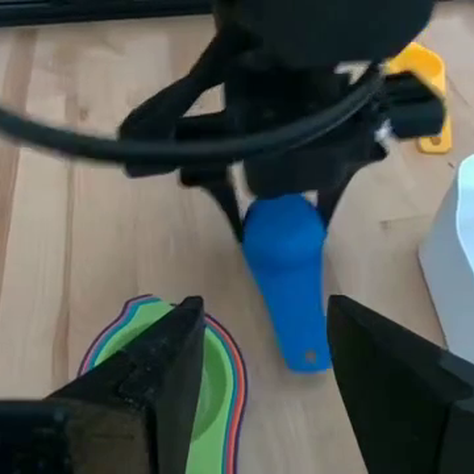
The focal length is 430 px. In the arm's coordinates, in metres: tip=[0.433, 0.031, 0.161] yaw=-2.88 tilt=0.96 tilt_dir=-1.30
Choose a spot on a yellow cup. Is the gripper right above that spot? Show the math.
Yellow cup: pixel (419, 59)
Where the gripper would land: (248, 434)
Offset right in the picture ~ 0.175 m
Offset up in the picture ~ 0.327 m
Picture right, in the arm's axes = (cos(yaw), sin(yaw)) = (cos(-2.88), sin(-2.88)) = (-0.966, -0.259)
Picture up, in the arm's axes = (-sin(yaw), cos(yaw)) = (0.259, -0.966)
Move = offset right * picture right + offset up * picture up = 0.175 * (-0.966, -0.259) + 0.327 * (0.259, -0.966) = (-0.084, -0.361) m
New position = tip + move = (0.433, 0.031) + (-0.084, -0.361) = (0.349, -0.330) m
Length of the move = sqrt((-0.084)**2 + (-0.361)**2) = 0.371 m
Lined up (within 0.02 m)? 0.371 >= 0.02, so no
